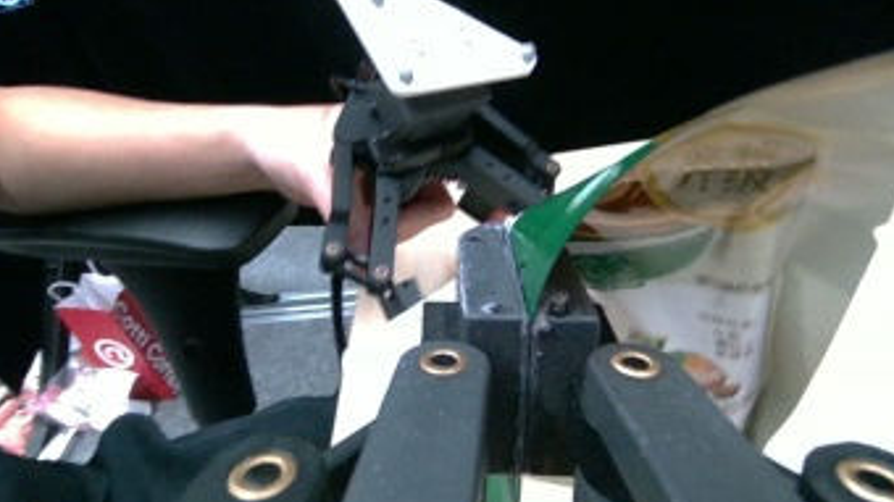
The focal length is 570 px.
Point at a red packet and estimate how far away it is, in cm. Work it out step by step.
Pixel: (98, 311)
Edges: (79, 279), (153, 398)
Size in the image = √((153 - 79)² + (398 - 279)²) = 140 px
Physical size ≈ 29.5 cm
Distance from the camera = focal length · physical size / size in the image = 570 · 29.5 / 140 = 120.1 cm
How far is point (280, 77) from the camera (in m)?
1.122
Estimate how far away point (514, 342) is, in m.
0.077
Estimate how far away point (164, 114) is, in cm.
35.1
